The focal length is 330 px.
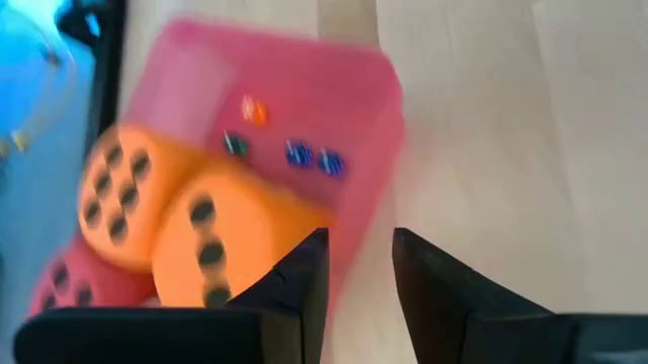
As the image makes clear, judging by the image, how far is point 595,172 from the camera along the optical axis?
0.168m

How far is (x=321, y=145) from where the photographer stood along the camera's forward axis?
0.236m

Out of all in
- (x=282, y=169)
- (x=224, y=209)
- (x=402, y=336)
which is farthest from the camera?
(x=282, y=169)

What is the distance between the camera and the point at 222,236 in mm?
159

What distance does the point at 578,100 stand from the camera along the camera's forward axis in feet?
0.579

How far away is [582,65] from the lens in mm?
179

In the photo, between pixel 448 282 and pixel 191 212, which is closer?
pixel 448 282

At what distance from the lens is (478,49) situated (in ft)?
0.667

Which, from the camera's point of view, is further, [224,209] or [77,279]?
[77,279]

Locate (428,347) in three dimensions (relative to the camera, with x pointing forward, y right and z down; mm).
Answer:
(76, 24, 38)

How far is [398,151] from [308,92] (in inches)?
3.40

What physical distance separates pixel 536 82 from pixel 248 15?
23.6 centimetres

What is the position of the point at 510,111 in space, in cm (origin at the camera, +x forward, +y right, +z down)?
(18.9, 10.7, -4.3)

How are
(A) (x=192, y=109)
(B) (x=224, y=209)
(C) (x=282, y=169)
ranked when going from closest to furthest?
(B) (x=224, y=209) < (C) (x=282, y=169) < (A) (x=192, y=109)

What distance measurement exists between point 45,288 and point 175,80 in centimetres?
17.7

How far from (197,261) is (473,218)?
15.2 centimetres

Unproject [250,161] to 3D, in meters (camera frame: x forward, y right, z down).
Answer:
(0.259, -0.060, -0.019)

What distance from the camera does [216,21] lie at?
12.13 inches

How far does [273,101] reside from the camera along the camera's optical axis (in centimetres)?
26.1

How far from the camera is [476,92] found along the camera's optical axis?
19.9cm

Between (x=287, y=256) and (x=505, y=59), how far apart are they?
0.617 feet

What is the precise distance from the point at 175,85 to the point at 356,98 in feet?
0.512
